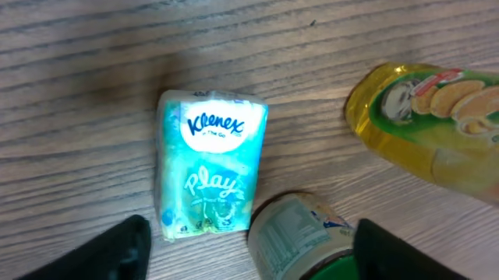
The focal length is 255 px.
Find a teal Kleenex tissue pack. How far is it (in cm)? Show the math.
Pixel: (211, 163)
Opposite edges: (207, 233), (213, 91)
Size in pixels = sqrt((213 - 207)**2 + (233 - 91)**2) = 142 px
Physical size ~ 7.2 cm
Depth = focal length * physical size / size in pixels = 255 * 7.2 / 142 = 12.9 cm
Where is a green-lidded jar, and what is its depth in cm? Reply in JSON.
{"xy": [300, 242], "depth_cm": 13.7}
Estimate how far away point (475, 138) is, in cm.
10.2
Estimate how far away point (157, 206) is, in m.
0.133
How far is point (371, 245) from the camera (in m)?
0.083
